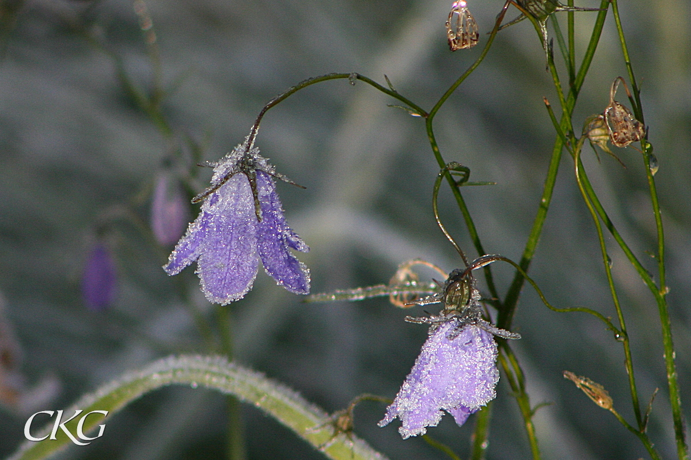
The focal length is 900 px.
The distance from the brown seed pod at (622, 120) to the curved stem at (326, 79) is 40 mm.
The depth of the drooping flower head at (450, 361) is 120 mm.
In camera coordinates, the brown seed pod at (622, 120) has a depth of 122 mm.
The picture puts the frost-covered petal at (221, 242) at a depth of 128 mm.
